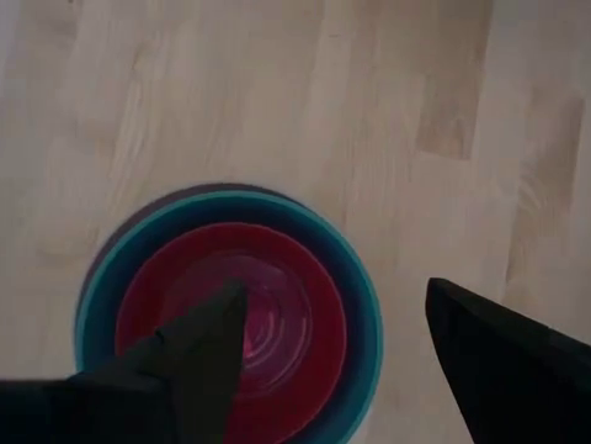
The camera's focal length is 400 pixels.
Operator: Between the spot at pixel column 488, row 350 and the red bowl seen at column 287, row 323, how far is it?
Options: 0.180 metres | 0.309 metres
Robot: 0.180 metres
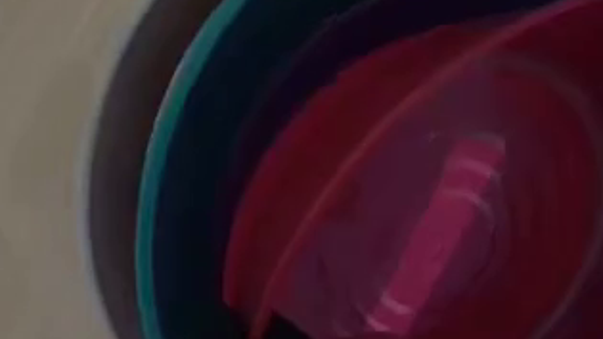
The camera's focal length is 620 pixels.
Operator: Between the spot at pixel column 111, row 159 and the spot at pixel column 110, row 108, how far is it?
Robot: 0.017 metres
